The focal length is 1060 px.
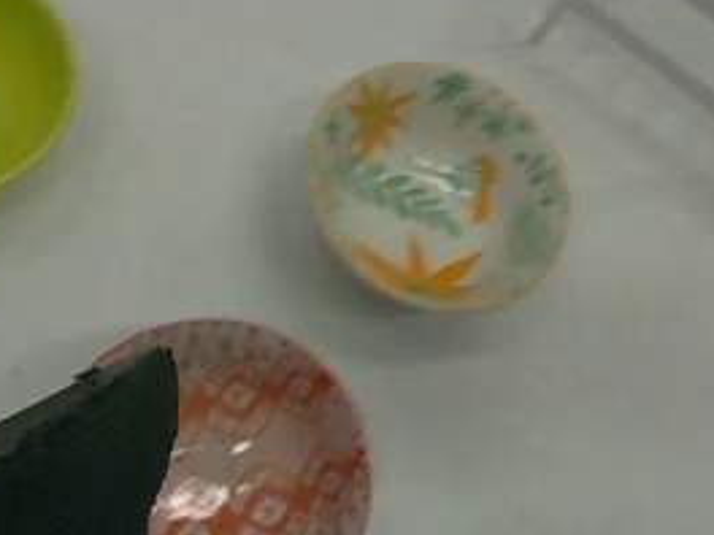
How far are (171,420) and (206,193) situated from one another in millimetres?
339

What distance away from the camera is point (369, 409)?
1.544 feet

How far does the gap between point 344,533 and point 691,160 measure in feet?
0.984

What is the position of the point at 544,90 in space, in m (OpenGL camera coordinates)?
(0.102, 0.096, -0.560)

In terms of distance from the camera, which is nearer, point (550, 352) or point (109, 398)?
point (109, 398)

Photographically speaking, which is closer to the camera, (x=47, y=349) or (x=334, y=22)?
(x=47, y=349)

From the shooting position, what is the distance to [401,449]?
1.533ft

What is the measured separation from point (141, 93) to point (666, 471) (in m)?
0.303

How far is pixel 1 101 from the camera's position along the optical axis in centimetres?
45.8

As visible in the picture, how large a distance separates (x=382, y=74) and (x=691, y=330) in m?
0.207

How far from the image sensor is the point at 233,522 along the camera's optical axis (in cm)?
43.0

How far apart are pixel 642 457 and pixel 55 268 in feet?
0.906

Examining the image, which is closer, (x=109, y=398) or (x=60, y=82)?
(x=109, y=398)

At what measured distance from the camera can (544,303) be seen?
512 mm

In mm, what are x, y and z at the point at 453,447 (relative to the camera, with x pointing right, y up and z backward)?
(44, -80, -474)

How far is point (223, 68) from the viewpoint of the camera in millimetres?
514

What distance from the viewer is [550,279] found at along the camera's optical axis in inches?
20.37

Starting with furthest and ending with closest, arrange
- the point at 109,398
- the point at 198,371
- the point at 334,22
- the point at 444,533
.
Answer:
1. the point at 334,22
2. the point at 444,533
3. the point at 198,371
4. the point at 109,398

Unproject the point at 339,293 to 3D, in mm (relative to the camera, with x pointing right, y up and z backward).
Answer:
(-6, -11, -487)

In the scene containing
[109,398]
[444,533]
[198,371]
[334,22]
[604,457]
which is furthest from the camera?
[334,22]

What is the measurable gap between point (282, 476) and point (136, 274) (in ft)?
0.352

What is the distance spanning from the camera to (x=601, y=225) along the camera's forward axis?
0.537 metres

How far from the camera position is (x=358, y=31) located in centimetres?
54.2
